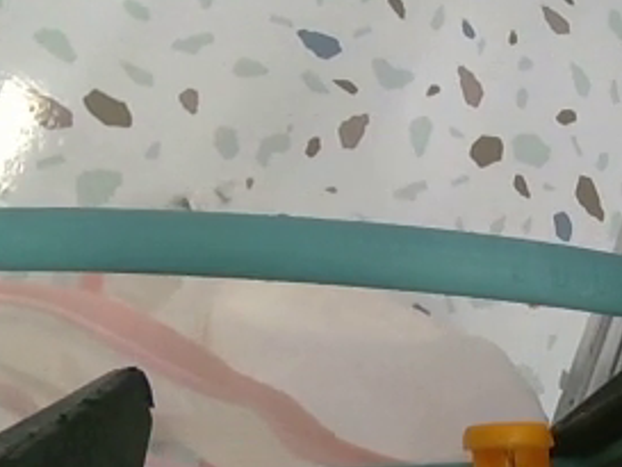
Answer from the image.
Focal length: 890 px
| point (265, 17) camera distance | 0.417 m |
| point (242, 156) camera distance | 0.400 m |
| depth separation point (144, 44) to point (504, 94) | 0.064 m |
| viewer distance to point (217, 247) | 0.113 m |
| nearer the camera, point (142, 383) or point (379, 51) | point (142, 383) |
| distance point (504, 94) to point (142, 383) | 0.345 m |
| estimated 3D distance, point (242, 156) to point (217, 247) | 0.290 m |
